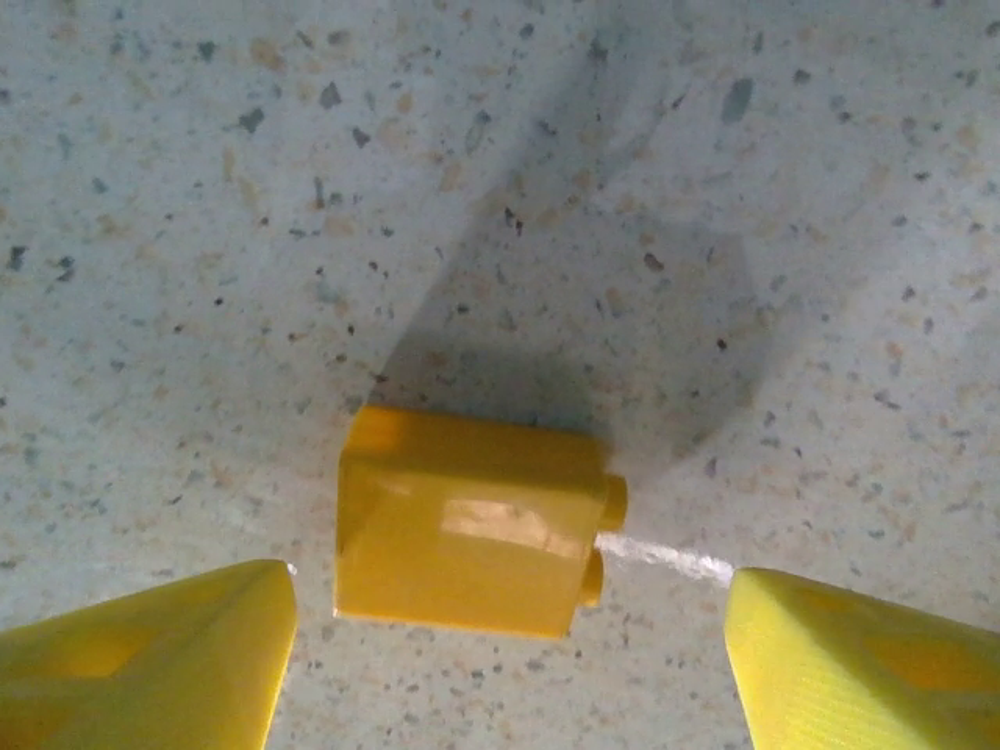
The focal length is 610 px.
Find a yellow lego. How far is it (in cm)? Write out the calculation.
Position in the image: (471, 524)
Edges: (338, 509), (596, 537)
Size in pixels = √((596 - 338)² + (537 - 509)²) = 260 px
Physical size ≈ 3.8 cm
Distance from the camera = focal length · physical size / size in pixels = 610 · 3.8 / 260 = 8.9 cm
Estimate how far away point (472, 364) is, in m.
0.094
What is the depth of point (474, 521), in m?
0.089
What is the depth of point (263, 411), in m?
0.099
